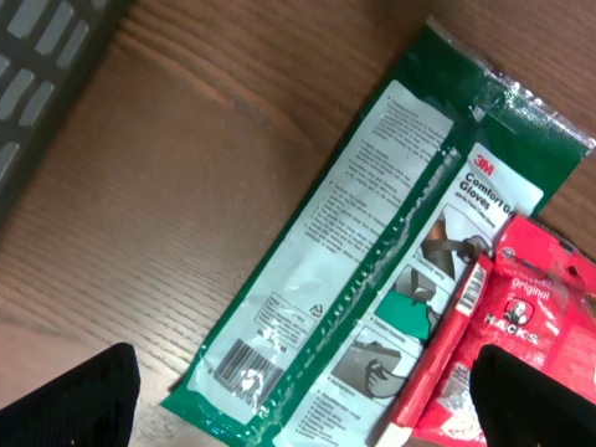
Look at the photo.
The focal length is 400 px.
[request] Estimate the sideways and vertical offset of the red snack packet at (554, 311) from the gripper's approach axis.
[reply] Right 15.7cm, down 8.5cm.
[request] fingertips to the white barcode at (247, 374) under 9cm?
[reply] No.
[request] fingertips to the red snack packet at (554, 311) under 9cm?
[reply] No.
